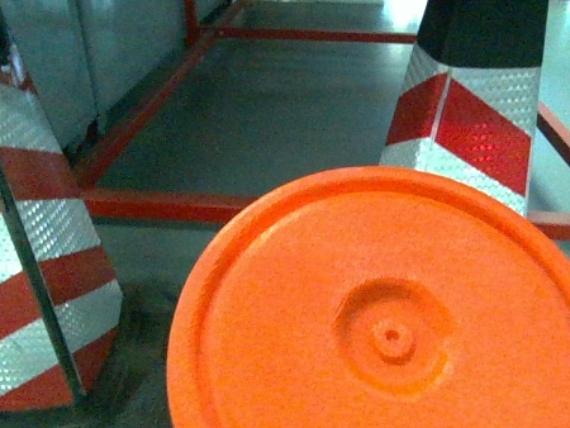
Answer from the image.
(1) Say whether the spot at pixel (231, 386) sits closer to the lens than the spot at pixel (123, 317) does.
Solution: yes
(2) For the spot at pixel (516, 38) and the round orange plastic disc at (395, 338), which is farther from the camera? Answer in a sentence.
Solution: It would be the spot at pixel (516, 38).
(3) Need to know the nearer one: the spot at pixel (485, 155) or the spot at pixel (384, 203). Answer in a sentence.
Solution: That would be the spot at pixel (384, 203).
